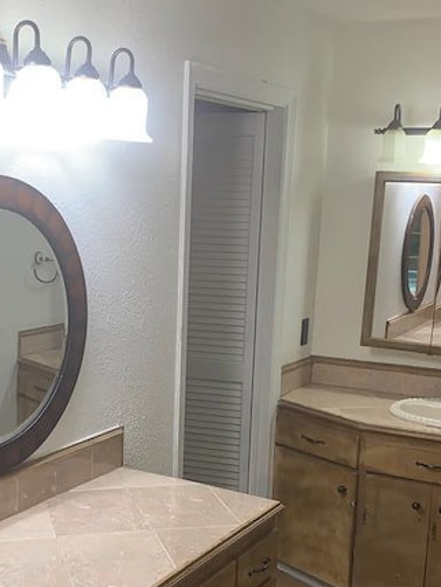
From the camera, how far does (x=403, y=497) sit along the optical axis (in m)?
3.35

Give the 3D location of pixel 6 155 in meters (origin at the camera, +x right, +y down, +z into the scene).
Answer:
(-0.51, -0.32, 2.13)

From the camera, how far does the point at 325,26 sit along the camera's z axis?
3.80 meters

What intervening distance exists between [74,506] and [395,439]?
1494mm

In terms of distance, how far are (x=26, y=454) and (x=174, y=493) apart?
1.45 feet

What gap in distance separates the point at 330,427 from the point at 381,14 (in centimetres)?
163

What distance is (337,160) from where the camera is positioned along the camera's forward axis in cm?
396

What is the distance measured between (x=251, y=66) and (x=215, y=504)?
5.30ft

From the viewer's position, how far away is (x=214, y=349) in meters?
3.74

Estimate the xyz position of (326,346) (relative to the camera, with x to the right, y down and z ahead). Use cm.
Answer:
(47, 24, 402)

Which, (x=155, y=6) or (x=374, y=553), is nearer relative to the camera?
(x=155, y=6)

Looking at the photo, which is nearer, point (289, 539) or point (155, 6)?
point (155, 6)

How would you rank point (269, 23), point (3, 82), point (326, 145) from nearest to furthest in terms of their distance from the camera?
point (3, 82) → point (269, 23) → point (326, 145)

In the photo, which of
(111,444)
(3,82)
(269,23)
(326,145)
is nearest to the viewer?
(3,82)

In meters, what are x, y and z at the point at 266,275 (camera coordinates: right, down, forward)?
(0.18, -0.07, 3.62)

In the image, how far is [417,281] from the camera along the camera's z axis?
3.81m

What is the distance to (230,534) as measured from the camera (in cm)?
214

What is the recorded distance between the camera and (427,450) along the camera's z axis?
3302mm

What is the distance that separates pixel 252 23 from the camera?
10.5 ft

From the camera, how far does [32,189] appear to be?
2.21 m

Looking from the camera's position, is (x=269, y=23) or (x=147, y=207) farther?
(x=269, y=23)

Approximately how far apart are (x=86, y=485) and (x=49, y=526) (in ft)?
1.07

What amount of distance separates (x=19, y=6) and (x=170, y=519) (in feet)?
4.24
